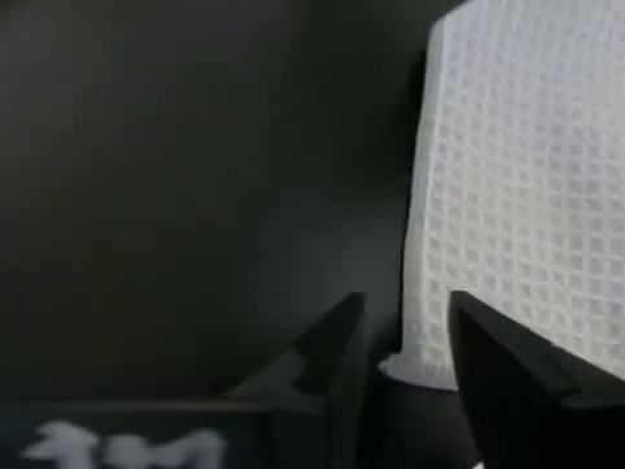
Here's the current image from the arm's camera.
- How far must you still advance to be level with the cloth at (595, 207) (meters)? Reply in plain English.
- Measured along the approach axis, the fingertips are short of the cloth at (595, 207) by 0.054 m.
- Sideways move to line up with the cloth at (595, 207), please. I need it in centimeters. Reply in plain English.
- The horizontal offset in the image from the tool tip to the cloth at (595, 207) is 7.4 cm to the right.
